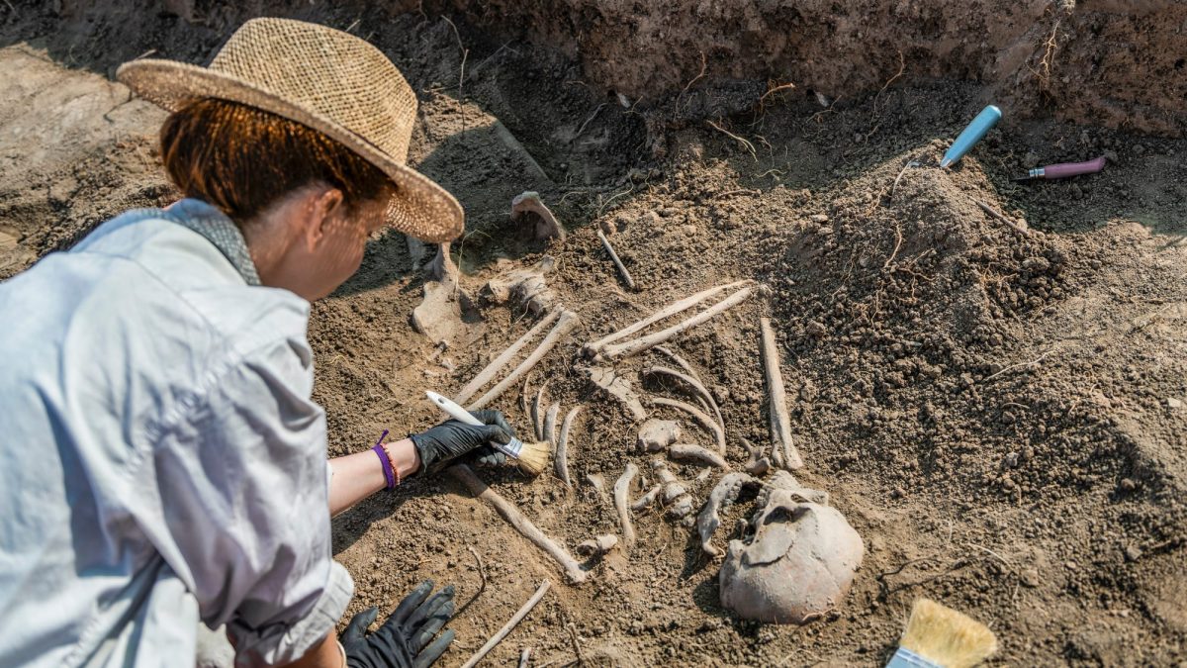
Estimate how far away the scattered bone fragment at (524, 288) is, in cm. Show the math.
Opposite edges: (483, 292), (555, 263)
Real span ≈ 36.2 cm
Apparent span = √((555 − 483)² + (292 − 263)²) = 78 px
Focal length ≈ 940 px
Distance from the camera = focal length × real span / apparent span = 940 × 36.2 / 78 = 436.3 cm
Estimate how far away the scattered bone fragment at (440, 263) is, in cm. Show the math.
Opposite edges: (442, 242), (442, 282)
Real span ≈ 19.2 cm
Apparent span = 282 − 242 = 40 px
Distance from the camera = focal length × real span / apparent span = 940 × 19.2 / 40 = 451.2 cm
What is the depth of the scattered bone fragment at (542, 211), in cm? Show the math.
Opposite edges: (524, 191), (563, 240)
Real span ≈ 30.5 cm
Apparent span = √((563 − 524)² + (240 − 191)²) = 63 px
Distance from the camera = focal length × real span / apparent span = 940 × 30.5 / 63 = 455.1 cm
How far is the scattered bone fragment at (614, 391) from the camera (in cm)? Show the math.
Opposite edges: (583, 367), (644, 419)
Real span ≈ 33.4 cm
Apparent span = √((644 − 583)² + (419 − 367)²) = 80 px
Distance from the camera = focal length × real span / apparent span = 940 × 33.4 / 80 = 392.4 cm
